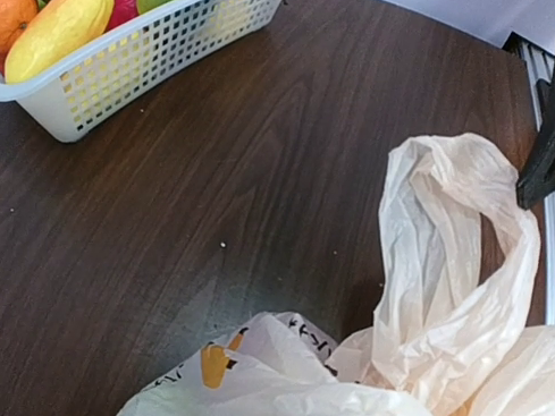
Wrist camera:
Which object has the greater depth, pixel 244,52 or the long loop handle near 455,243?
pixel 244,52

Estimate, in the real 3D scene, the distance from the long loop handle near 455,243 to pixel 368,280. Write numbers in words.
one hundred twenty-six millimetres

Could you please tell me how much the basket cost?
I'm sorry, but I can't tell the price of the basket from the photo.

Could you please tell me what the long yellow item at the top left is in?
A white plastic basket.

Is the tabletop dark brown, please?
Yes, the tabletop is dark brown.

